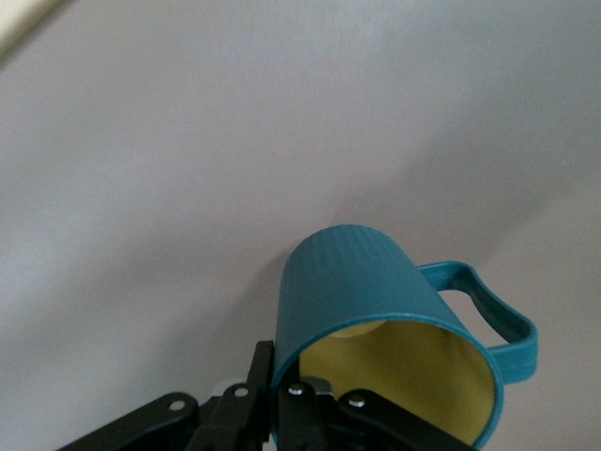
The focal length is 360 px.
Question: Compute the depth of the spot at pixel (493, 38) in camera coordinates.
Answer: 0.239 meters.

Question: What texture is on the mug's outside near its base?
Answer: Fine ridges

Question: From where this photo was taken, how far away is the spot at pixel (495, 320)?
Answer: 0.173 meters.

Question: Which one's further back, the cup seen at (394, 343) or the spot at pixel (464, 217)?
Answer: The spot at pixel (464, 217).

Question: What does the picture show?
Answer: A black robotic gripper holds or touches the rim of a blue mug with a yellow inside on a light grey surface.

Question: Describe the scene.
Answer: A blue mug with a yellow interior lies on its side on a plain light grey surface, its handle pointing right. A black gripper at the bottom of the view has its jaws at the mug's rim, one of them inside the opening. Soft shadows fall across the surface, and a pale object shows in the top left corner.

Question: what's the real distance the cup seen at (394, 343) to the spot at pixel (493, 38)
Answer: 0.208 meters.

